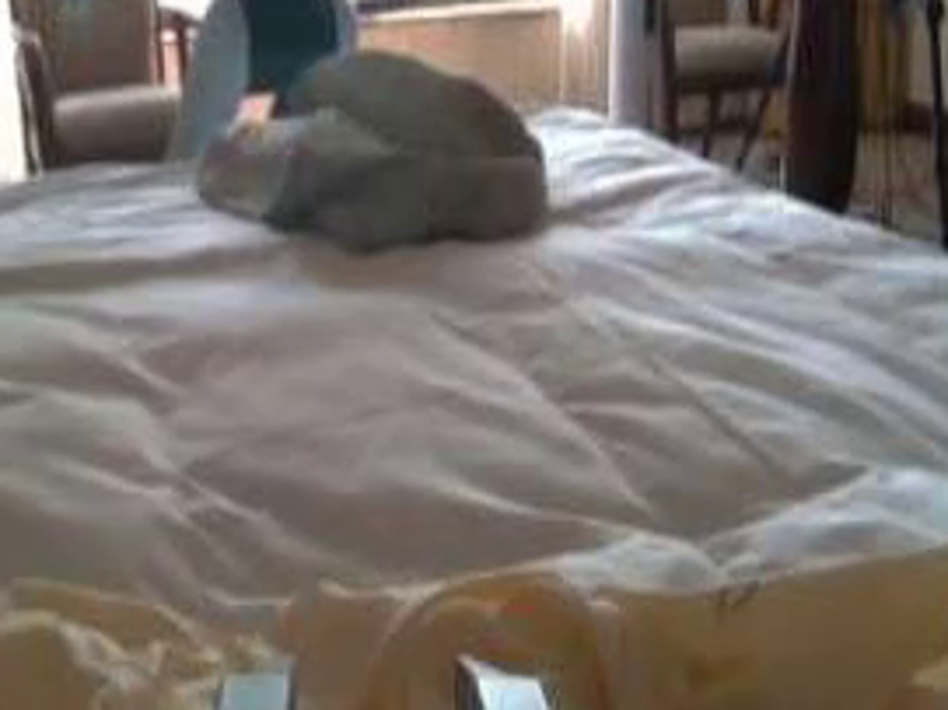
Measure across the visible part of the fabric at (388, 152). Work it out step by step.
Physical size ≈ 44.5 cm
Edge pixels: (211, 152), (540, 152)
Size in the image = 540 - 211 = 329 px
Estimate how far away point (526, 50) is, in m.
4.795
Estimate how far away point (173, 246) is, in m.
1.277
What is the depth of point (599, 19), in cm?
470.9
